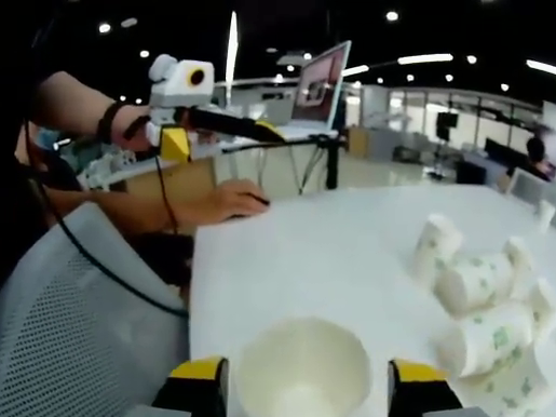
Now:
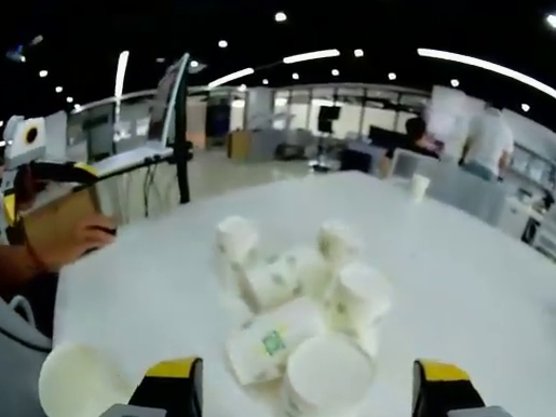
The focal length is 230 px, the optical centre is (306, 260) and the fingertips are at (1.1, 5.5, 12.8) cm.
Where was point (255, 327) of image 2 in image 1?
[486, 322]
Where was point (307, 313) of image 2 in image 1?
[521, 316]
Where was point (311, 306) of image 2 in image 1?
[523, 310]
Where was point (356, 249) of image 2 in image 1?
[532, 267]
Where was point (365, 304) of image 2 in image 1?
[553, 316]
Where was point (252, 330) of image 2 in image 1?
[483, 324]
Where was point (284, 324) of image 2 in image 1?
[508, 323]
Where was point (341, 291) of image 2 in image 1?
[539, 301]
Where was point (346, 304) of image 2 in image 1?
[540, 314]
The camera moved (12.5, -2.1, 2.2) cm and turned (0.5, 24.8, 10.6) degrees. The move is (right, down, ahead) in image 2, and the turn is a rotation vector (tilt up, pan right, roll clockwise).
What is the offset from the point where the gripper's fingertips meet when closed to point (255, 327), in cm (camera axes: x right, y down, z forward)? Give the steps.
Match in image 1: (486, 322)
Lens distortion: too large to triangulate
Depth by eye ~ 17.3 cm
Right of the camera ~ -4.0 cm
Down from the camera ~ 5.3 cm
Offset = (right, down, depth) - fingertips = (-4.0, 5.3, 17.3) - (1.1, 5.5, 12.8) = (-5.1, -0.2, 4.5) cm
If I closed now, would that point be between the fingertips? no
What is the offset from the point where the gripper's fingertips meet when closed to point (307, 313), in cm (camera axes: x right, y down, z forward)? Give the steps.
Match in image 1: (521, 316)
Lens distortion: too large to triangulate
Depth by eye ~ 18.2 cm
Right of the camera = (x - centre x) * depth / focal length = (307 - 306) * 18.2 / 230 = 0.1 cm
Down from the camera = (y - centre y) * depth / focal length = (313 - 260) * 18.2 / 230 = 4.2 cm
Offset = (right, down, depth) - fingertips = (0.1, 4.2, 18.2) - (1.1, 5.5, 12.8) = (-1.0, -1.3, 5.4) cm
If I closed now, would that point be between the fingertips? no
